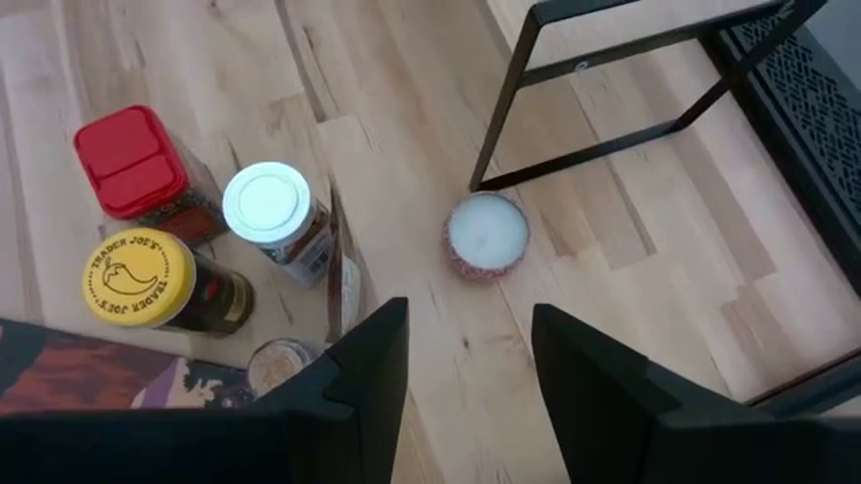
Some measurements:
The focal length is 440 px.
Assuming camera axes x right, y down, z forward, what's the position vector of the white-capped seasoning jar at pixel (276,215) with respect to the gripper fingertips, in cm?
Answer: (-8.9, -3.3, 11.0)
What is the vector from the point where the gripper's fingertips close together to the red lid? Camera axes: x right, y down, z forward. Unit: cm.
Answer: (-18.8, -7.1, 14.1)
